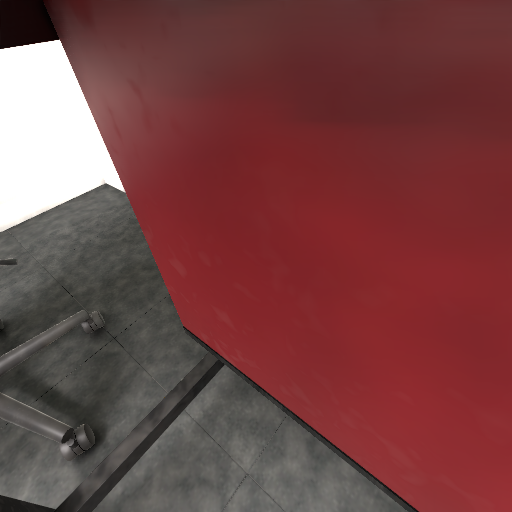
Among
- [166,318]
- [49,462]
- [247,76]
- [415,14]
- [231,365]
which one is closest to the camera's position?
[415,14]

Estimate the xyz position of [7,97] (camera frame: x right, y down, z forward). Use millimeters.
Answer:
(-971, -619, 1128)

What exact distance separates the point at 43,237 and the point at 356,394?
4.586 feet

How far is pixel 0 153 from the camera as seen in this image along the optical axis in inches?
46.29

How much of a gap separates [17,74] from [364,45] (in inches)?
61.06

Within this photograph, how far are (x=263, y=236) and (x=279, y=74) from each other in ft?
0.299

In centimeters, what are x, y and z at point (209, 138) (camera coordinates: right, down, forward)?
(-2.6, -6.7, 16.4)

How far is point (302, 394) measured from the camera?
0.293 m

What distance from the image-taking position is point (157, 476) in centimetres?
57.4

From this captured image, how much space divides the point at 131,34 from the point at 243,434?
2.240 feet

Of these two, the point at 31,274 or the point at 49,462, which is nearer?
the point at 49,462

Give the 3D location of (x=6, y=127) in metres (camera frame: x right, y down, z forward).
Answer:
(-1.002, -0.516, 1.159)

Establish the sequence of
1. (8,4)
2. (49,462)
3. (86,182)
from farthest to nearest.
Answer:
(86,182) → (49,462) → (8,4)

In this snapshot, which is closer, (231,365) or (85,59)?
(85,59)

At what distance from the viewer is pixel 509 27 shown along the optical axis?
7.1 cm

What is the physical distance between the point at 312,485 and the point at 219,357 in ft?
1.165

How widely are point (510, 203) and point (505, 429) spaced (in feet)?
0.414

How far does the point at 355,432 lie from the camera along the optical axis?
0.263m

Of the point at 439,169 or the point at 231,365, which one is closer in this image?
the point at 439,169

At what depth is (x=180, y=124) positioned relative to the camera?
173 mm

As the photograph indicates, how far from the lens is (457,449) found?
0.180m

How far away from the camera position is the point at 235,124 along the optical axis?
145mm

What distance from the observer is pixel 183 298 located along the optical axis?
36.7 centimetres
